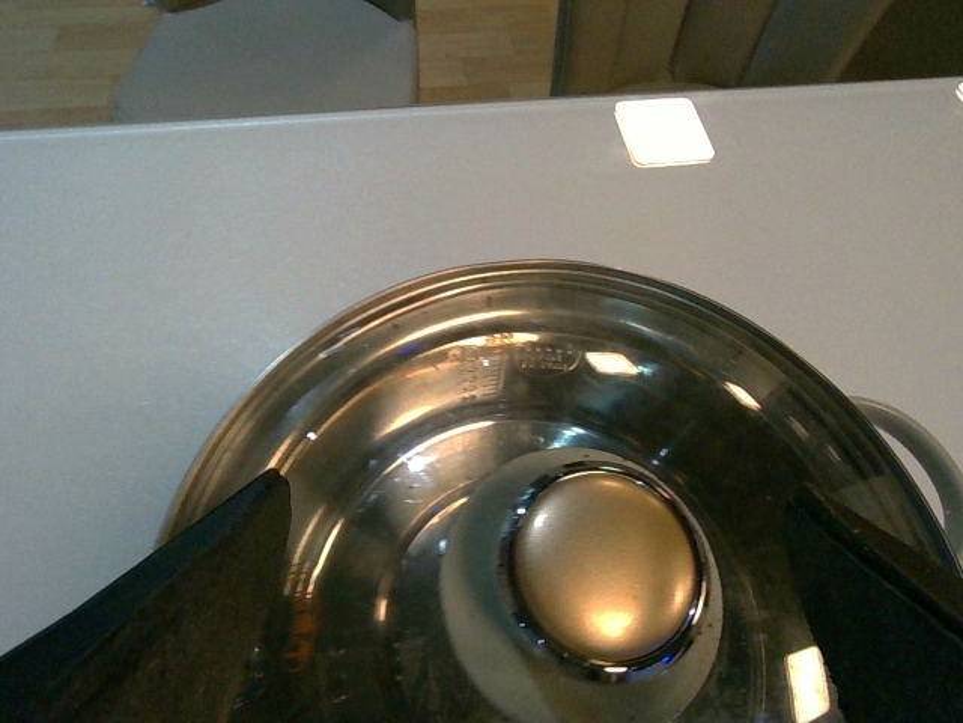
Q1. I'm the arm. In my wrist camera, how far is the lid knob at pixel (605, 565) above or below where I'm pointing?
A1. Down 29 mm

Q2. So is the lid knob at pixel (605, 565) left of the fingers, or right of them?
A2. Right

Q3. How far must the jaws travel forward to reach the level of the lid knob at pixel (605, 565)?
A3. About 11 mm

